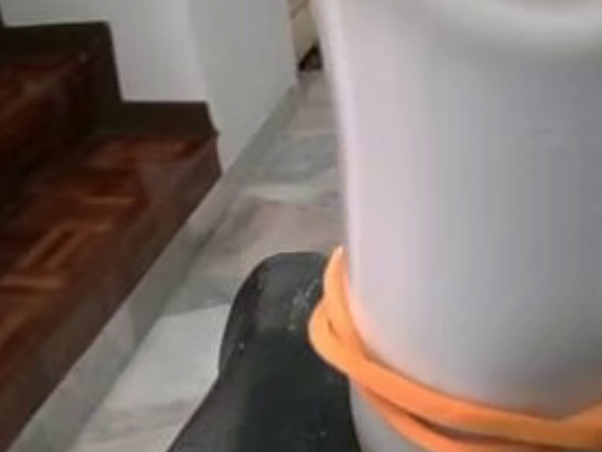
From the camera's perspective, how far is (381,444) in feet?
0.203

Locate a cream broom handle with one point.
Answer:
(502, 154)

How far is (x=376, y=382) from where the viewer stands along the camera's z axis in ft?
0.196

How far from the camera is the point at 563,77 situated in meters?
0.068

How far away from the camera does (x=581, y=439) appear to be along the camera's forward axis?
2.30 inches
